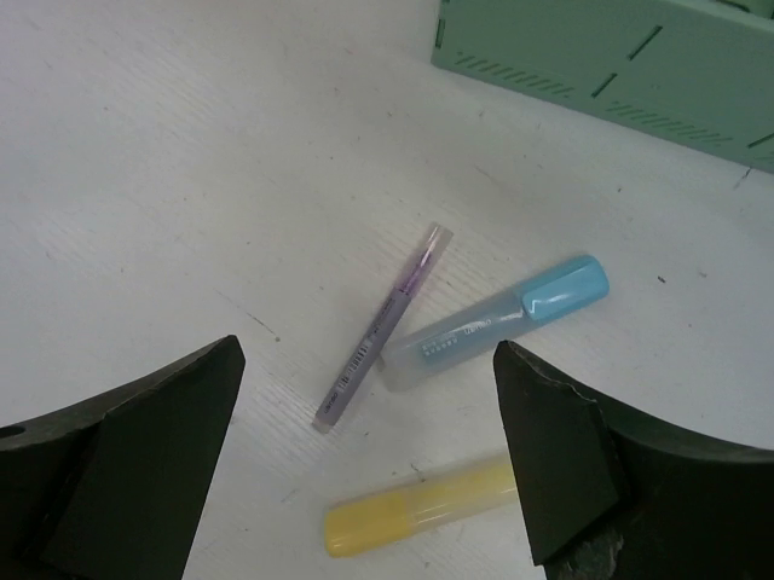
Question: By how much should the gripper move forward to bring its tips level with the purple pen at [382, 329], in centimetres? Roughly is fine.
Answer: 6cm in the pointing direction.

